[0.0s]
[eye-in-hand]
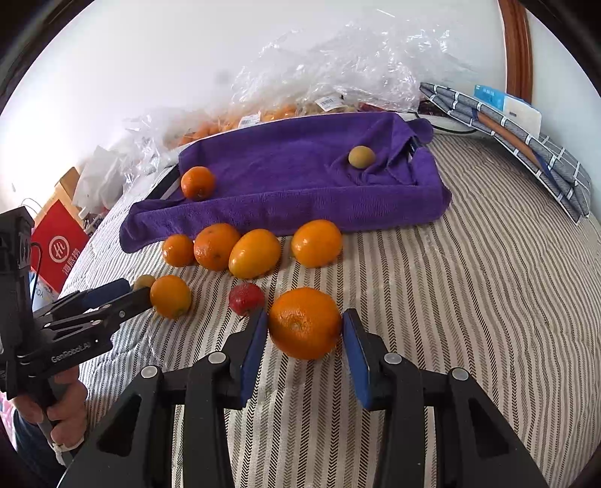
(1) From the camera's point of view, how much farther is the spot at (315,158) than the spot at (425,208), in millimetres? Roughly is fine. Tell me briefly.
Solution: That's about 104 mm.
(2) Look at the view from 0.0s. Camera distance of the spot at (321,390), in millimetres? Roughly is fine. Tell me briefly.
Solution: The depth is 111 mm.
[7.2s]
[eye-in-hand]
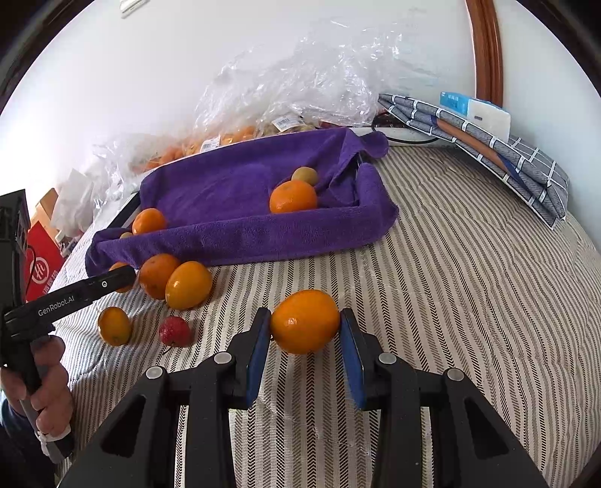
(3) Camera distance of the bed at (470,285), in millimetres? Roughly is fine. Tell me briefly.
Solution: That's 134 mm.
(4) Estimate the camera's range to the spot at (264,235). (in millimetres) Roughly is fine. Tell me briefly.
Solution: 166 mm.
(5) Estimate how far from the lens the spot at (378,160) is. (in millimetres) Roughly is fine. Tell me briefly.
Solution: 281 mm or so.
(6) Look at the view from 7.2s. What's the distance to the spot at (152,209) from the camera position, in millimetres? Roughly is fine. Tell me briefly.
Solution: It's about 216 mm away.
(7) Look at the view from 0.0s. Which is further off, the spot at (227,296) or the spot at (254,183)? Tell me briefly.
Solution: The spot at (254,183), by depth.
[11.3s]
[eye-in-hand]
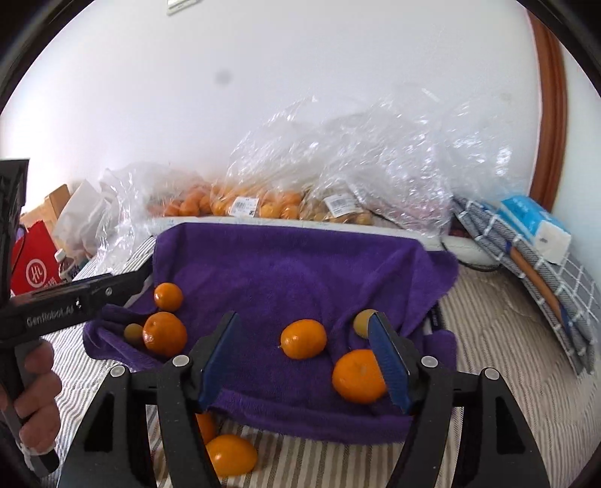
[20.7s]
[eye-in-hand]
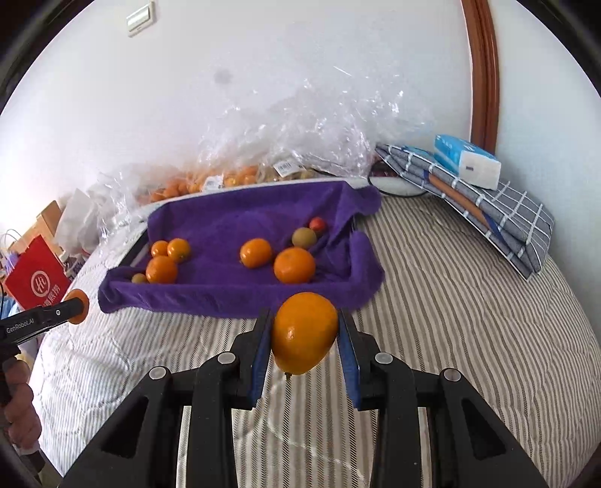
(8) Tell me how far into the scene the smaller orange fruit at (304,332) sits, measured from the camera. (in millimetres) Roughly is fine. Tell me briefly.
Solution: Roughly 100 mm.
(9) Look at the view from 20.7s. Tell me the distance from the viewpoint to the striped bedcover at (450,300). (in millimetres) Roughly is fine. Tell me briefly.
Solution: 199 mm, roughly.
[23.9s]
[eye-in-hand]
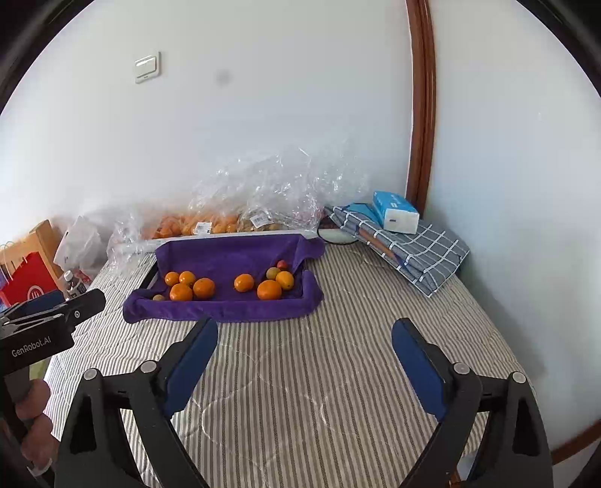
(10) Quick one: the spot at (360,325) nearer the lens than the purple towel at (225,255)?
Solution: yes
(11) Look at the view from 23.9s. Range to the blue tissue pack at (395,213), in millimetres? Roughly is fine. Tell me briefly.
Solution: Maybe 498 mm.
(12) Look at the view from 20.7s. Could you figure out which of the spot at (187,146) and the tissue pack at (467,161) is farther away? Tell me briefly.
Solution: The spot at (187,146), it's more distant.
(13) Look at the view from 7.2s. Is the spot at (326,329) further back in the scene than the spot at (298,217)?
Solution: no
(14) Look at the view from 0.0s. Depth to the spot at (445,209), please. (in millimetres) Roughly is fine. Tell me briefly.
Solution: That's 171 mm.
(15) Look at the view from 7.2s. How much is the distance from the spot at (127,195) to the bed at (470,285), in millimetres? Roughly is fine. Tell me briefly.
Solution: I get 552 mm.
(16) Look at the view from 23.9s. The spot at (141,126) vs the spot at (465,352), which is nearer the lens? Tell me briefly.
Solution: The spot at (465,352) is nearer.
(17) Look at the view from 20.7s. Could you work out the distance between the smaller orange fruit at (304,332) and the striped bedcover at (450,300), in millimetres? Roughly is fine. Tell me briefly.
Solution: About 179 mm, straight-line.
